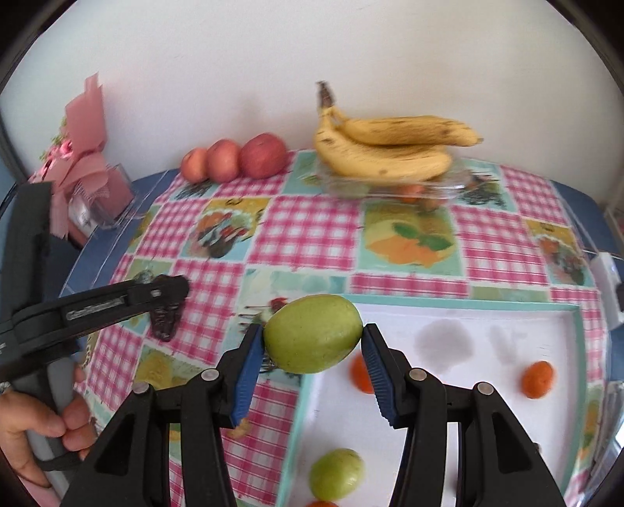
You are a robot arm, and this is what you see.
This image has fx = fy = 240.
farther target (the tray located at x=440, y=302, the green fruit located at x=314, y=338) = the tray
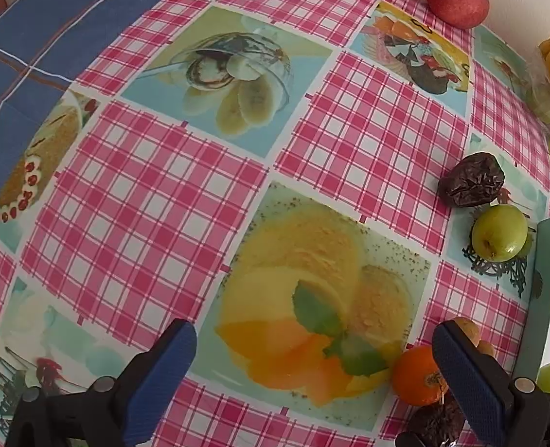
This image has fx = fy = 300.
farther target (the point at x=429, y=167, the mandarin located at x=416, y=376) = the point at x=429, y=167
